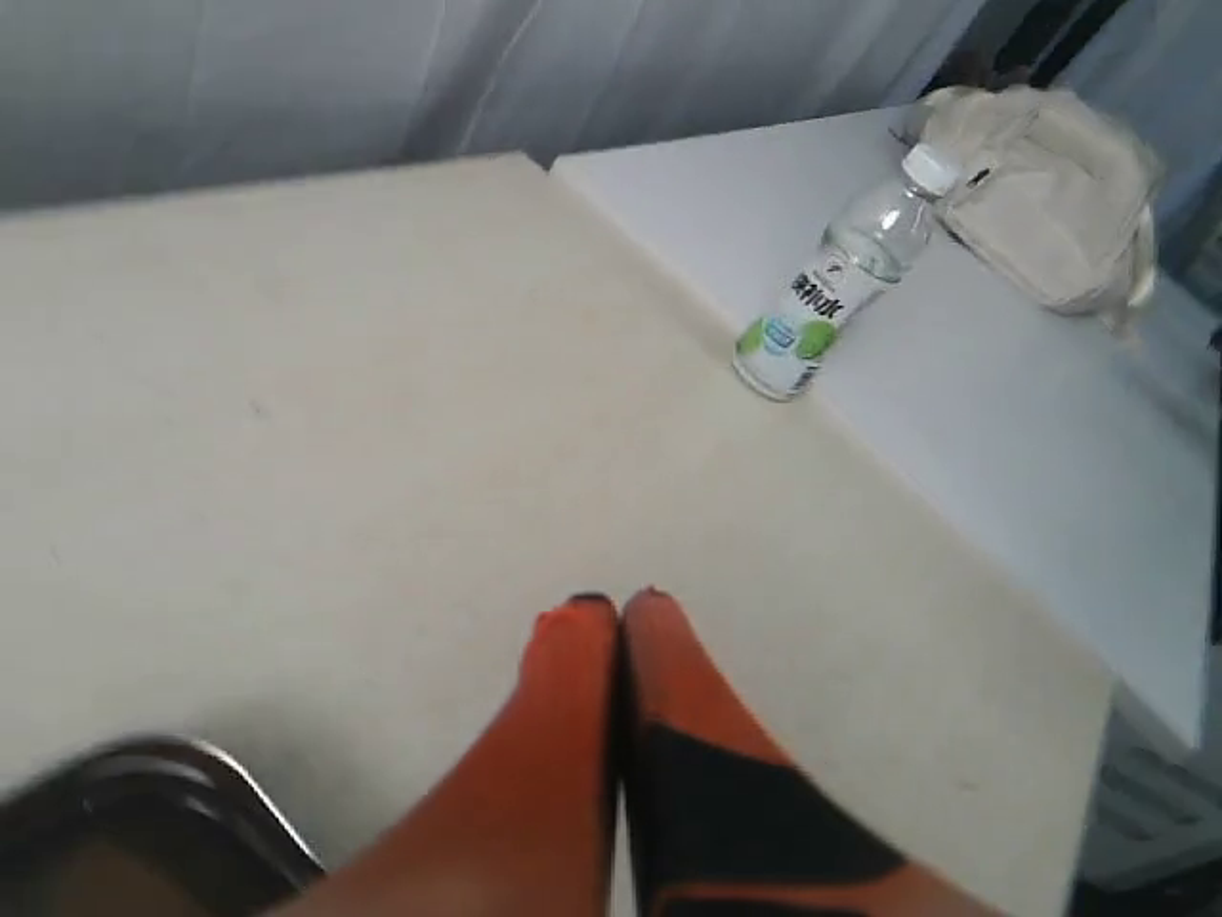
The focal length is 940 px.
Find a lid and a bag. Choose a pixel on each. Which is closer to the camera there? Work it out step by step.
Lid: at (936, 170), depth ≈ 68.2 cm
Bag: at (1051, 199), depth ≈ 133.4 cm
Compare the depths: 68.2 < 133.4
Closer to the camera: lid
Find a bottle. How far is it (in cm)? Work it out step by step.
Location: (871, 243)
Edge pixels: (749, 384), (947, 157)
Size in pixels = sqrt((947 - 749)^2 + (384 - 157)^2) = 301 px
True size ≈ 22.4 cm
Depth = focal length * true size / size in pixels = 940 * 22.4 / 301 = 70.0 cm
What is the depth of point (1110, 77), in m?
3.15
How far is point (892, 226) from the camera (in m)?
0.69
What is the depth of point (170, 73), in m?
0.64
